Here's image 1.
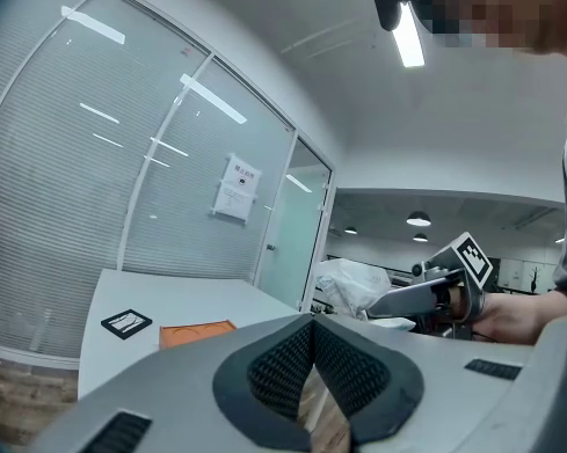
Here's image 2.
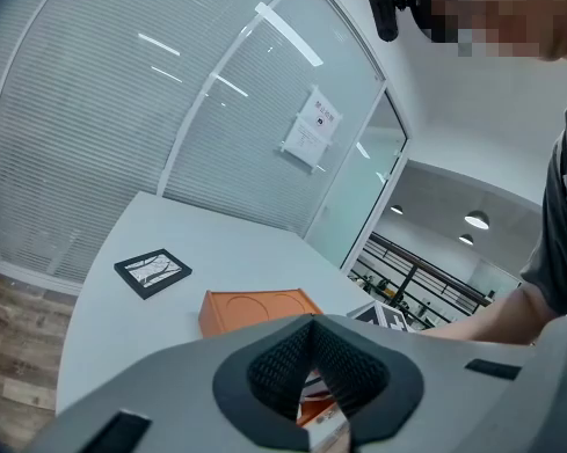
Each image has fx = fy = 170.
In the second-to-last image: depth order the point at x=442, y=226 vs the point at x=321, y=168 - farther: point at x=442, y=226
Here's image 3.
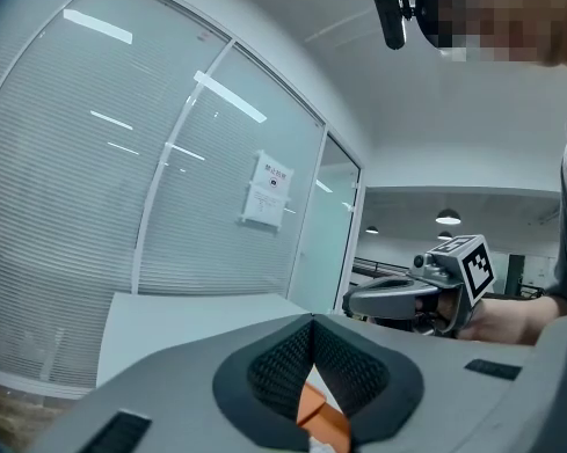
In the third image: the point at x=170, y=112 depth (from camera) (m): 0.78
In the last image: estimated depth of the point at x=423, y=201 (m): 4.04
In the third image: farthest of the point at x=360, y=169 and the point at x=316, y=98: point at x=360, y=169
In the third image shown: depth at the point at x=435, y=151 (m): 1.59
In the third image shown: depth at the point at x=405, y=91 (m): 1.71
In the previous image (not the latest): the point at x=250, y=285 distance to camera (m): 0.51
